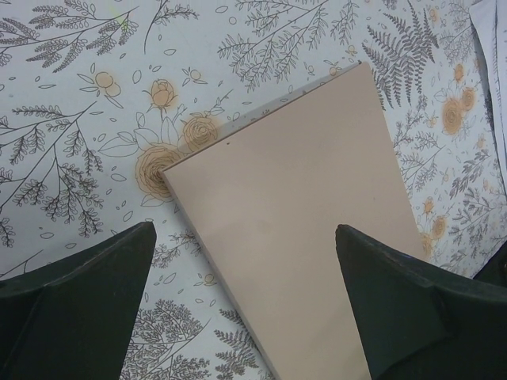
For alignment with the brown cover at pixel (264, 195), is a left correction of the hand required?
no
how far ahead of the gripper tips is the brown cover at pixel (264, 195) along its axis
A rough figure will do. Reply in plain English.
The forward offset of the brown cover at pixel (264, 195) from the gripper's fingertips along the approach axis is 8 cm.
